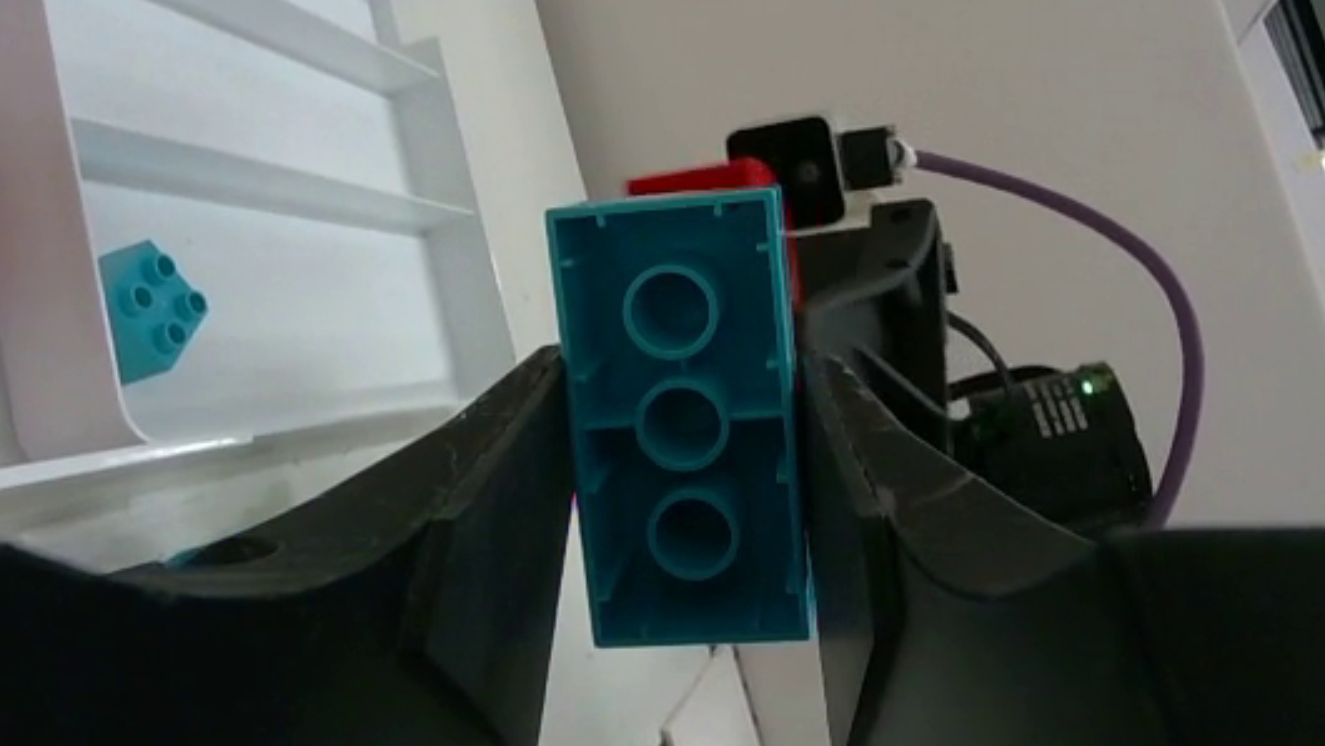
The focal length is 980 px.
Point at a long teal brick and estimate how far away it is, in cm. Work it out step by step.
Location: (680, 426)
Edge pixels: (662, 197), (712, 644)
Size in the image = √((712 - 662)² + (644 - 197)²) = 450 px
Real size ≈ 6.2 cm
Distance from the camera = focal length · real size / size in the image = 980 · 6.2 / 450 = 13.5 cm
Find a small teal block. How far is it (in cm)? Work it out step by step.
Location: (156, 309)
Edge pixels: (144, 240), (169, 371)
Size in the image = √((169 - 144)² + (371 - 240)²) = 133 px
Real size ≈ 4.3 cm
Distance from the camera = focal length · real size / size in the image = 980 · 4.3 / 133 = 31.7 cm
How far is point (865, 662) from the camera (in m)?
0.080
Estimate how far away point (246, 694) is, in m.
0.050
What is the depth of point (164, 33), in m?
0.380
